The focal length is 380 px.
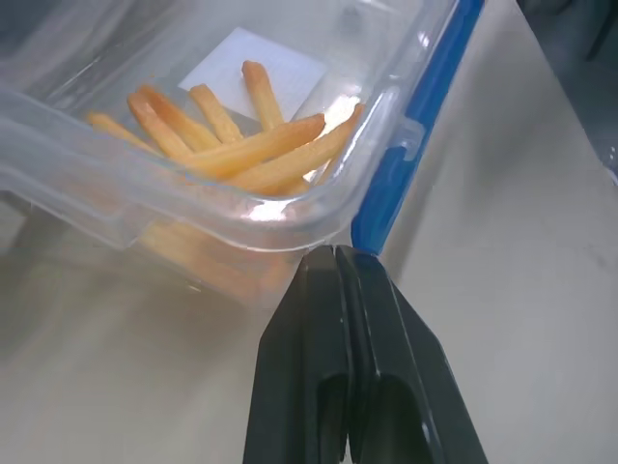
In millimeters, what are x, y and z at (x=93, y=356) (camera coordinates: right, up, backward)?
(-73, -41, -127)

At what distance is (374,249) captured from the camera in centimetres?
10.4

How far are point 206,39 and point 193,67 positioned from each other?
0.87 inches

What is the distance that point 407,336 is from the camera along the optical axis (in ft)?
0.207

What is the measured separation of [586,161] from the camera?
189 millimetres

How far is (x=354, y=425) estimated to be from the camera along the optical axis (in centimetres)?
6.2

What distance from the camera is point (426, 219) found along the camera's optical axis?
0.533ft

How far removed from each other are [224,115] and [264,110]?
0.060ft

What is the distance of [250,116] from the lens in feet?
0.570

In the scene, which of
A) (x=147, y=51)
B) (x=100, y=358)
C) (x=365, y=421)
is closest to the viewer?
(x=365, y=421)

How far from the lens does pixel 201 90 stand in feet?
0.555

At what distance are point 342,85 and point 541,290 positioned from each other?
12.9cm

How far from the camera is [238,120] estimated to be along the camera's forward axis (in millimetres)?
173

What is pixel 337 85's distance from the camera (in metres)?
0.189

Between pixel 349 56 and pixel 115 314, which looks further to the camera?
pixel 349 56

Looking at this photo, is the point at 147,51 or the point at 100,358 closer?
the point at 100,358

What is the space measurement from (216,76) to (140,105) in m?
0.044

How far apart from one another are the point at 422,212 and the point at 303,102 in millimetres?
76

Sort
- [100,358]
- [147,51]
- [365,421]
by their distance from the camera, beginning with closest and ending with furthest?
[365,421], [100,358], [147,51]

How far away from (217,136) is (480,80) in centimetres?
15.1

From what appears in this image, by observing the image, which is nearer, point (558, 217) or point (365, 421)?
point (365, 421)

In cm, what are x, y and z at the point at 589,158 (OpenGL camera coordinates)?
(14.3, 3.8, -19.1)

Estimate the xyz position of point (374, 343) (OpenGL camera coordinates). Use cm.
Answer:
(1.0, -1.8, -6.1)
